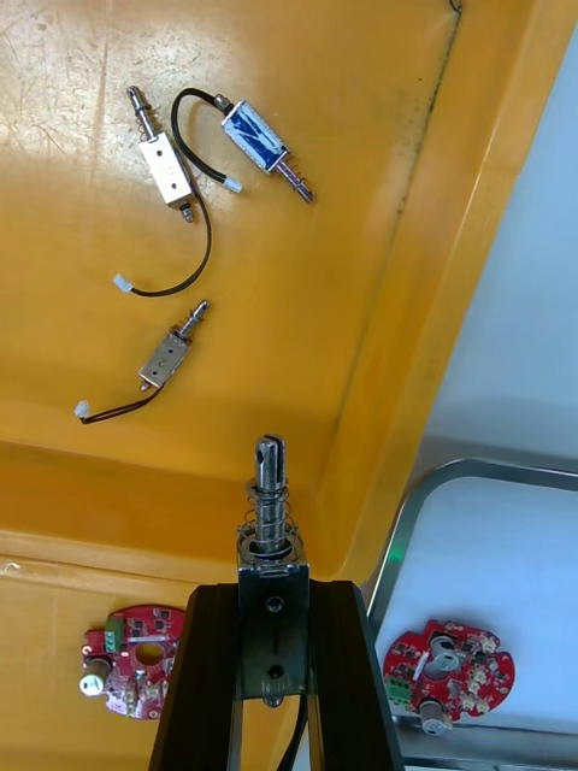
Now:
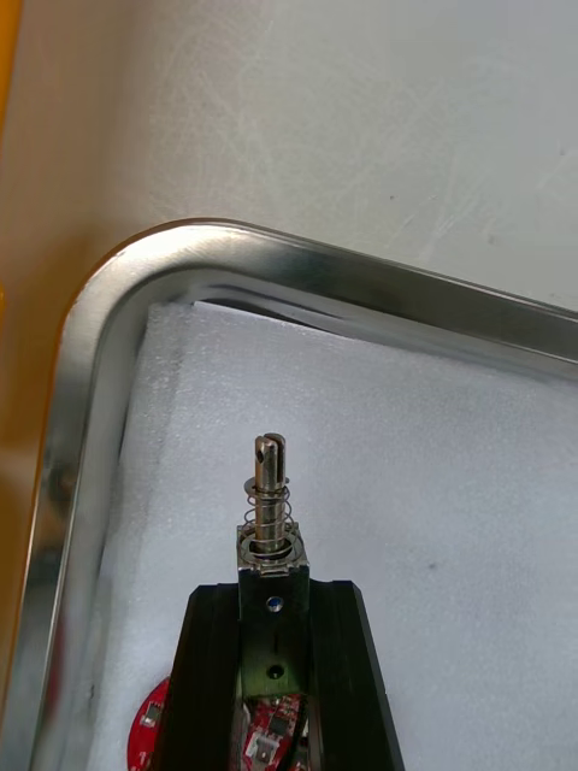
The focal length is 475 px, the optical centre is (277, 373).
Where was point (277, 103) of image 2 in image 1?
[479, 378]
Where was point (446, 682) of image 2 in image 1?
[543, 619]
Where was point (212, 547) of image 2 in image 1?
[436, 571]
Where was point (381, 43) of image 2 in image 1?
[529, 350]
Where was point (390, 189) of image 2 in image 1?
[529, 409]
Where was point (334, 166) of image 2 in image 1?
[503, 402]
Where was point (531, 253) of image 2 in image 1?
out of view
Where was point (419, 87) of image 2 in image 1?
[545, 366]
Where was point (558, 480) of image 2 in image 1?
out of view
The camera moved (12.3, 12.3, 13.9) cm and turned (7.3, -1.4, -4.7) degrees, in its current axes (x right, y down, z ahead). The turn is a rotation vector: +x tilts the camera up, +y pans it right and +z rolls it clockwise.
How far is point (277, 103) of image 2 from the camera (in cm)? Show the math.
Match in image 1: (479, 378)
Lens distortion: small
Corrected for the turn = (479, 378) rotated by (-7.3, 1.4, 4.7) degrees = (492, 457)
Parallax in y = 457 - 103 = 354 px
Pixels from centre = 457 - 373 = 84 px
Depth = (focal length * move down - pixels from centre * move ahead) / parallax = (475 * 12.3 - 84 * 13.9) / 354 = (5842.5 - 1167.6) / 354 = 4674.9 / 354 = 13.2 cm
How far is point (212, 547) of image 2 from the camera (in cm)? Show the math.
Match in image 1: (436, 571)
Lens distortion: small
Corrected for the turn = (436, 571) rotated by (-7.3, 1.4, 4.7) degrees = (440, 663)
Parallax in x = 440 - 212 = 228 px
Pixels from centre = 440 - 277 = 163 px
Depth = (focal length * move right - pixels from centre * move ahead) / parallax = (475 * 12.3 - 163 * 13.9) / 228 = (5842.5 - 2265.7) / 228 = 3576.8 / 228 = 15.7 cm
